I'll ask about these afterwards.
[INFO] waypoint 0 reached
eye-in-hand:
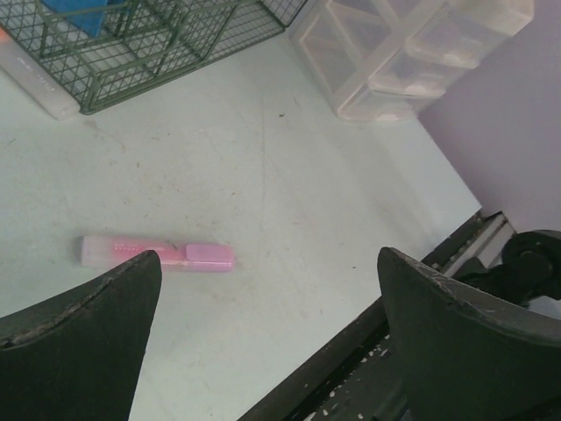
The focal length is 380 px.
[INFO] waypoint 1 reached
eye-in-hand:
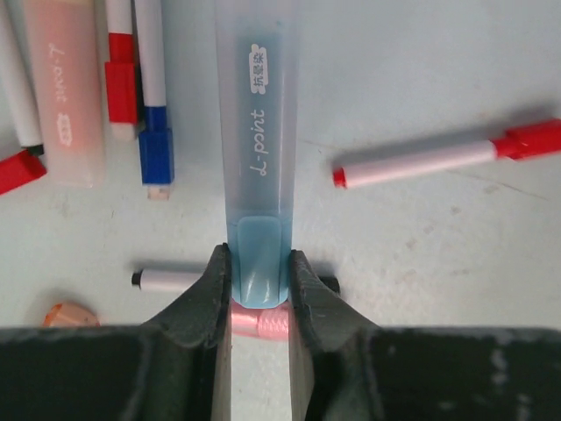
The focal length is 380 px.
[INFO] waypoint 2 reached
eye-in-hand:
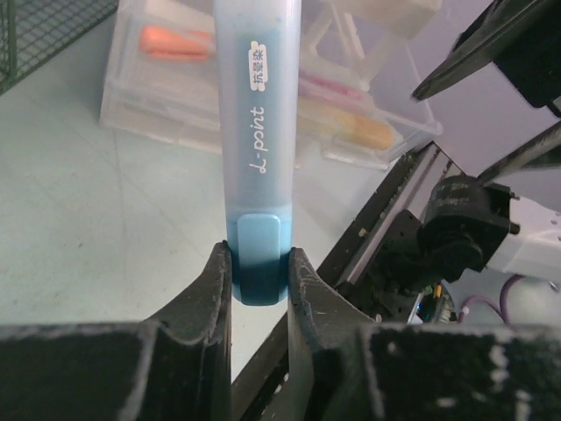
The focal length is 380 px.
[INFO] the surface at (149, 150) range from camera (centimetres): 38.2
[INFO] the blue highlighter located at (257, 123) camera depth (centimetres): 11.1
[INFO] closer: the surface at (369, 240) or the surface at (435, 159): surface at (369, 240)
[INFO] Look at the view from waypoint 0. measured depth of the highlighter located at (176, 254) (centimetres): 29.0
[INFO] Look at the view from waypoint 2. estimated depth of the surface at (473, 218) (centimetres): 33.9
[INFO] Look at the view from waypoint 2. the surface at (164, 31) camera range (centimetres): 23.6
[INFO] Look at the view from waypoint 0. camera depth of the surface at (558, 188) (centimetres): 66.3
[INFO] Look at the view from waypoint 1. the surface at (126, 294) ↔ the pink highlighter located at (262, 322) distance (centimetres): 7.3
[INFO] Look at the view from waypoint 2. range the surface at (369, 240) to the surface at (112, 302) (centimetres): 30.6
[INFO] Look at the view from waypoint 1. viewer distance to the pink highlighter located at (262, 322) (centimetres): 19.4
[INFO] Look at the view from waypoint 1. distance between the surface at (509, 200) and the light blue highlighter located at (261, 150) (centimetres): 14.0
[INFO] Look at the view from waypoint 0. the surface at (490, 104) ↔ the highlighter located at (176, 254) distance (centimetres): 65.7
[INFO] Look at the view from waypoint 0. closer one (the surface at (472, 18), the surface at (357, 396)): surface at (357, 396)
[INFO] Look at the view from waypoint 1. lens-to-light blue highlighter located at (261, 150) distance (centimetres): 11.5
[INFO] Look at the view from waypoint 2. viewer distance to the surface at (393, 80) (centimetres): 33.2
